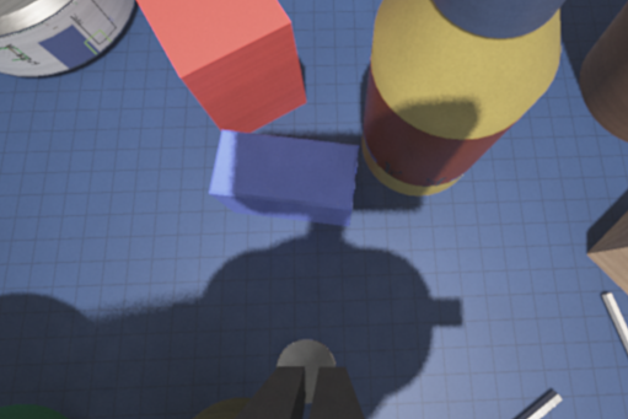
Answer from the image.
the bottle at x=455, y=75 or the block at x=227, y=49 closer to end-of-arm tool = the bottle
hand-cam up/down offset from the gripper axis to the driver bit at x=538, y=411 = down 45 mm
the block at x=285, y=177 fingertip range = 68 mm
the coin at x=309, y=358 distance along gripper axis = 56 mm
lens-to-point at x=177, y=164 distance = 168 mm
